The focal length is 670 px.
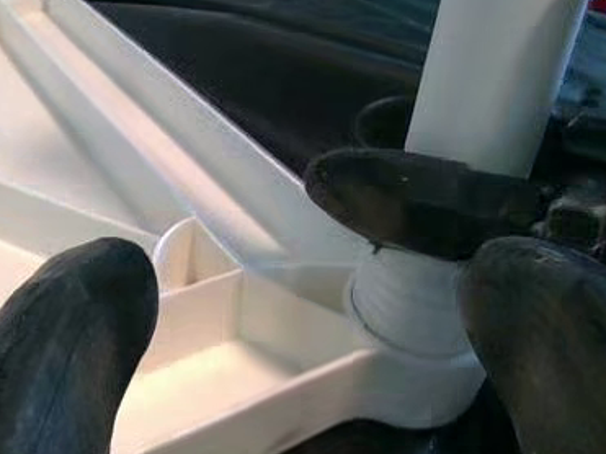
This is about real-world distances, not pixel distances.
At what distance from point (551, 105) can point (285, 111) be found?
0.219 m

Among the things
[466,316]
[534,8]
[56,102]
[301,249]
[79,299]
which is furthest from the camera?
[56,102]

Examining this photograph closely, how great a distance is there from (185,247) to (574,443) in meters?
0.177

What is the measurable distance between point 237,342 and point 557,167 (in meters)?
0.112

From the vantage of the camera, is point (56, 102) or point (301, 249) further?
point (56, 102)

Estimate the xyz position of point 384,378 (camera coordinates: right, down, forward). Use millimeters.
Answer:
(24, 46, 207)

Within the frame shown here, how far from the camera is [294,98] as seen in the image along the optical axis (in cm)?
39.3

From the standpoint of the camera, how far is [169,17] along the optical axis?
460mm

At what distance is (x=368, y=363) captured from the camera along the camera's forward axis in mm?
203

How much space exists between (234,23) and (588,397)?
1.363 feet

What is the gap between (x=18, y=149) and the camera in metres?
0.310

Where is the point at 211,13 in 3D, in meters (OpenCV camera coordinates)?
(-0.063, -0.147, 0.462)

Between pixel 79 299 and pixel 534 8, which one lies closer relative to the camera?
pixel 79 299

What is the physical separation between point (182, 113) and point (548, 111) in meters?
0.197

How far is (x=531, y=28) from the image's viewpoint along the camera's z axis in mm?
168

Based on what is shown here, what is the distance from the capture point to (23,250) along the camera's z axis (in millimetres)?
245

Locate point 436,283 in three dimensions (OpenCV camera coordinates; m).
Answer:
(0.037, 0.016, 0.194)

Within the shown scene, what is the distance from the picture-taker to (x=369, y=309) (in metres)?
0.207

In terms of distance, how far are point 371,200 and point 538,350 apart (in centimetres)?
10.3

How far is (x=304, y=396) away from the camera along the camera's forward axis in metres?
0.192

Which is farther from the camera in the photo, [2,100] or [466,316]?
[2,100]

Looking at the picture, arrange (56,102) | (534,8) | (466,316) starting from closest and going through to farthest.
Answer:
1. (466,316)
2. (534,8)
3. (56,102)

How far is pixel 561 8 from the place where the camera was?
0.545 ft
